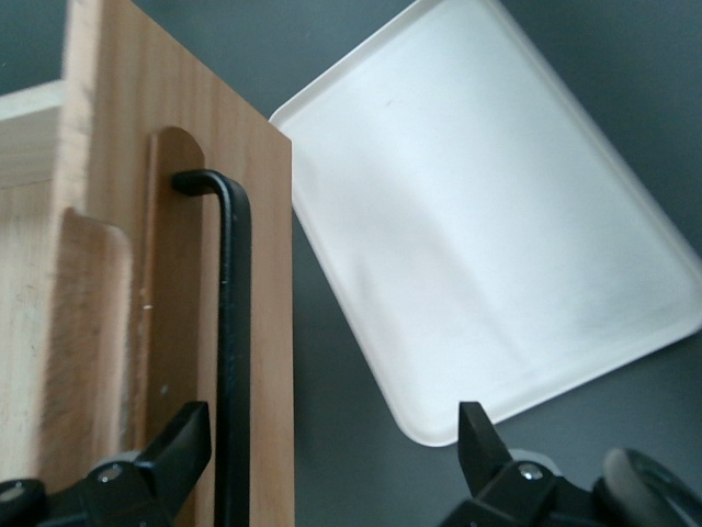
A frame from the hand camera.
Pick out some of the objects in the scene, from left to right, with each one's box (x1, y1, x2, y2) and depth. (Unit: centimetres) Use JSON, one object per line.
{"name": "wooden drawer box", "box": [0, 0, 294, 526], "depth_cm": 14.7}
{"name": "white plastic tray", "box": [271, 0, 702, 446], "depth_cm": 39.0}

